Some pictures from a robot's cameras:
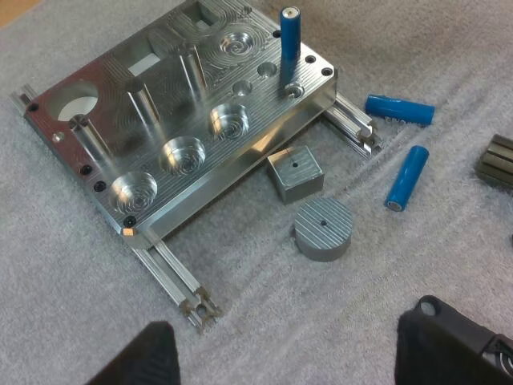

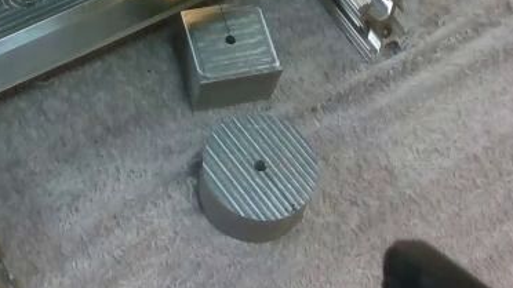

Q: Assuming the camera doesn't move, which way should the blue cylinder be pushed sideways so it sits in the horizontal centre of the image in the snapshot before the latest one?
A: Left
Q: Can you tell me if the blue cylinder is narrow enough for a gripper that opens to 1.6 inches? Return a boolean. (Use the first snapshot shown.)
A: True
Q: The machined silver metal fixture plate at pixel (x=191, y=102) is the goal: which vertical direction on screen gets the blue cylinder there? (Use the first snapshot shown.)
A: Up
